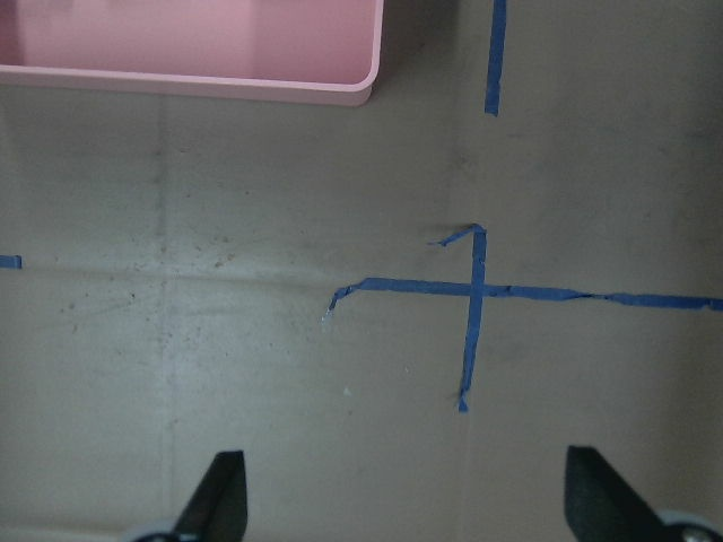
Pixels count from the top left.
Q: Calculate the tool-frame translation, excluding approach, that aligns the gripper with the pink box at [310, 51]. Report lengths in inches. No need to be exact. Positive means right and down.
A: [-2, -8]
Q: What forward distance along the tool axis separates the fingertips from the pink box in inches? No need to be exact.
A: 10
